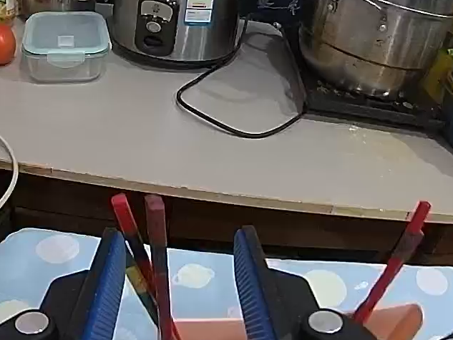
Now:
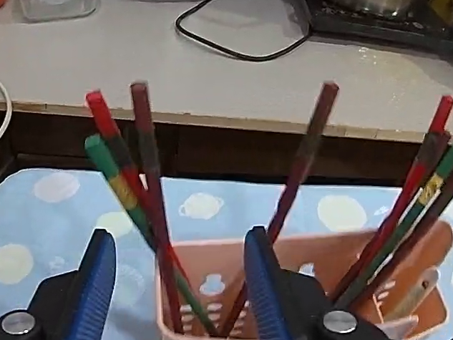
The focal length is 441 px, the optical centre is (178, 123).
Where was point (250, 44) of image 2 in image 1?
[247, 120]
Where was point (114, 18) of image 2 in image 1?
[118, 84]
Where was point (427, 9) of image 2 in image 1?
[418, 89]
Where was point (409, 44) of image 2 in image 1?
[398, 123]
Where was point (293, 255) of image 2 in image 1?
hidden
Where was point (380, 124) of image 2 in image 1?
[365, 203]
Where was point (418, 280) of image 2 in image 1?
out of view
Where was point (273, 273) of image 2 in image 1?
on the gripper
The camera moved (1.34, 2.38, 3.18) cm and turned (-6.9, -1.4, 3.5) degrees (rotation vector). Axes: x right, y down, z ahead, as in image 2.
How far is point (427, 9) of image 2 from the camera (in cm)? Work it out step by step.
In image 1: (418, 89)
Lens distortion: too large to triangulate
Estimated depth ≈ 68.7 cm
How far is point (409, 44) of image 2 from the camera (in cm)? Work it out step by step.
In image 1: (398, 123)
Lens distortion: too large to triangulate
Estimated depth ≈ 66.3 cm
